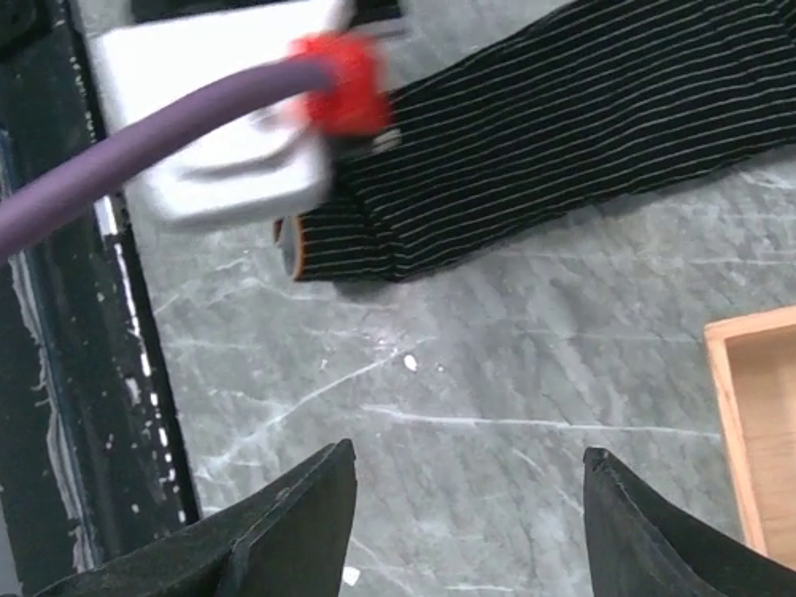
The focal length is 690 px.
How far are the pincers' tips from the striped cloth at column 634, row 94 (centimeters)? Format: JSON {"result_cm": 21.0}
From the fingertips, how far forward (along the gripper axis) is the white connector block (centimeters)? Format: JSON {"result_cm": 5.7}
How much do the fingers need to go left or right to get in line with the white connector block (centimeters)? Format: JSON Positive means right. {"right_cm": -5.0}
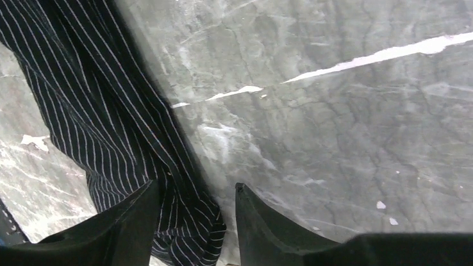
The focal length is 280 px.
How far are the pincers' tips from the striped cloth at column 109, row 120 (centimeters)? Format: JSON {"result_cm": 6.0}
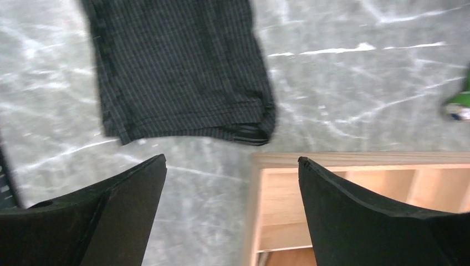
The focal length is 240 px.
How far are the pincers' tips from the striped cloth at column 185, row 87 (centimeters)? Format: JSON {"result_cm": 14.4}
